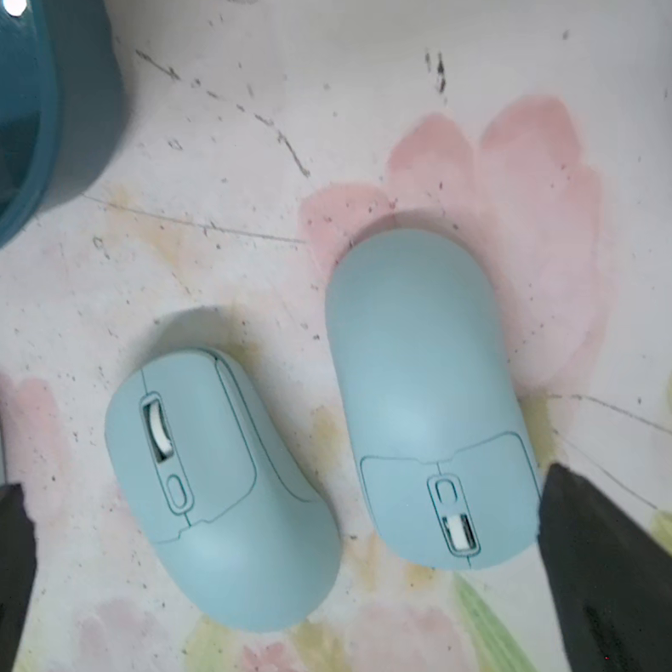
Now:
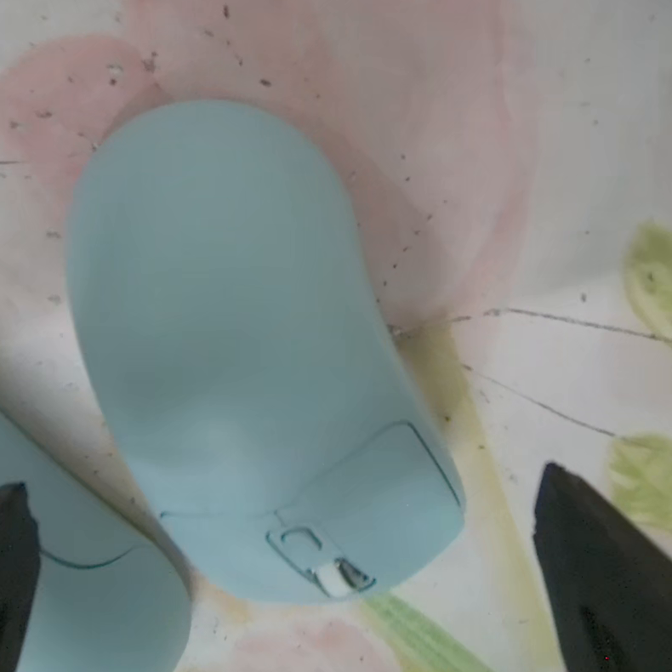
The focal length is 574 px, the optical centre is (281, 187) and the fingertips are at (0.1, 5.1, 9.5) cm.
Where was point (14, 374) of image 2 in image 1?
[267, 367]
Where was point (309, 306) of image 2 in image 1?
[469, 352]
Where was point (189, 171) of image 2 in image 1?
[410, 266]
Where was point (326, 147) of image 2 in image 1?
[484, 270]
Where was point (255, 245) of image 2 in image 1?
[444, 313]
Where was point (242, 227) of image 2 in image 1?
[437, 302]
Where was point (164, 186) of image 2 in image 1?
[396, 272]
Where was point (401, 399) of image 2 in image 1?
[516, 421]
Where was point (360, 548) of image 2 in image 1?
[477, 512]
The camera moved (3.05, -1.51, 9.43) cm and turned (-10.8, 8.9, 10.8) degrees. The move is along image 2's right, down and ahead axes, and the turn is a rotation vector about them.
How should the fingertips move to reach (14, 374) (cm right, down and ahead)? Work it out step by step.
In image 1: (267, 367)
Lens distortion: small
Corrected for the turn = (267, 367) rotated by (10.8, -8.9, -10.8) degrees = (203, 263)
Parallax in x = 203 - 14 = 189 px
Pixels from centre = 203 - 281 = -78 px
Depth = (focal length × move right - pixels from centre × move ahead) / parallax = (574 × 3.05 - (-78) × 9.43) / 189 = (1750.7 - (-735.54)) / 189 = 2486.24 / 189 = 13.2 cm
Right of the camera ≈ -6.2 cm
Down from the camera ≈ 4.0 cm
Offset = (right, down, depth) - fingertips = (-6.2, 4.0, 13.2) - (0.1, 5.1, 9.5) = (-6.3, -1.1, 3.7) cm
Is that point where the fingertips would close? no
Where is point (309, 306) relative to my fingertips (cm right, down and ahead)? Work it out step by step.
In image 1: (469, 352)
Lens distortion: small, but non-square pixels can throw off triangulation
Depth ≈ 9.8 cm
Right of the camera = (x - centre x) × depth / focal length = (309 - 281) × 9.8 / 574 = 0.5 cm
Down from the camera = (y - centre y) × depth / focal length = (306 - 187) × 9.8 / 574 = 2.0 cm
Offset = (right, down, depth) - fingertips = (0.5, 2.0, 9.8) - (0.1, 5.1, 9.5) = (0.4, -3.1, 0.3) cm
Is that point where the fingertips would close? no
